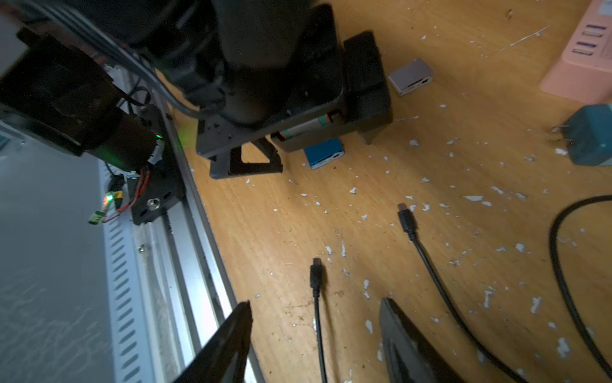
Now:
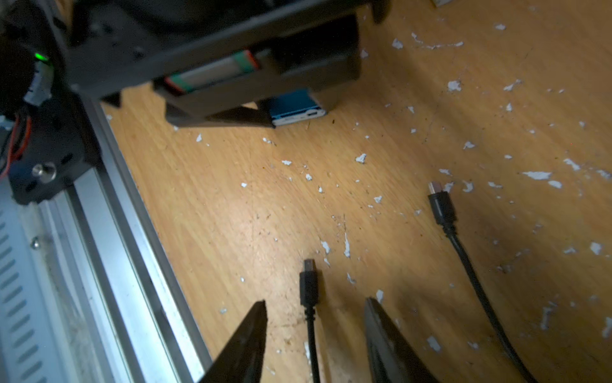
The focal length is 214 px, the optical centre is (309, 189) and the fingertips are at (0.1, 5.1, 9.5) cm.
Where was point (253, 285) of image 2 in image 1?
[279, 277]
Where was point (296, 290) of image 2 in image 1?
[308, 280]
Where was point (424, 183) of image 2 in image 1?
[395, 205]
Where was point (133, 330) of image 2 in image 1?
[196, 310]
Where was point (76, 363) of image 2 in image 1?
[157, 330]
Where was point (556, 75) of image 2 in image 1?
[482, 133]
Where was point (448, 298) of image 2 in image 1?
[415, 285]
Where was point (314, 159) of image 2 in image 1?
[322, 192]
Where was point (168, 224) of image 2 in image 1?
[224, 237]
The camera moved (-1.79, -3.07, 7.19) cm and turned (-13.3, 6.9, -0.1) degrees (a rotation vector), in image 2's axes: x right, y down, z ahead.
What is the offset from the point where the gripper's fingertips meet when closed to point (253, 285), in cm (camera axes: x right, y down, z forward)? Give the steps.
Same point in image 1: (279, 277)
Lens distortion: small
Without the rotation = (279, 277) rotated by (13.3, -6.9, 0.1) degrees = (255, 224)
Disparity in y = 224 - 285 = -61 px
Pixels from centre = 224 - 189 = 35 px
Depth = (focal length × move down - pixels from centre × move ahead) / disparity = (214 × (-3.07) - 35 × 7.19) / (-61) = (-656.98 - 251.65) / (-61) = -908.63 / (-61) = 14.9 cm
Right of the camera ≈ -3.9 cm
Down from the camera ≈ 6.2 cm
From the fingertips = (right, down, depth) - fingertips = (-3.9, 6.2, 14.9) - (0.1, 5.1, 9.5) = (-4.0, 1.1, 5.4) cm
Between the fingers? no
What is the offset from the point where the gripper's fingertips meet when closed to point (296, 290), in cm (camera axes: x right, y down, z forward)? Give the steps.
Same point in image 1: (308, 280)
Lens distortion: small
Without the rotation = (308, 280) rotated by (13.3, -6.9, 0.1) degrees = (283, 226)
Disparity in y = 226 - 290 = -64 px
Pixels from centre = 226 - 189 = 37 px
Depth = (focal length × move down - pixels from centre × move ahead) / disparity = (214 × (-3.07) - 37 × 7.19) / (-64) = (-656.98 - 266.03) / (-64) = -923.01 / (-64) = 14.4 cm
Right of the camera ≈ -0.9 cm
Down from the camera ≈ 6.3 cm
From the fingertips = (right, down, depth) - fingertips = (-0.9, 6.3, 14.4) - (0.1, 5.1, 9.5) = (-1.0, 1.2, 4.9) cm
Between the fingers? no
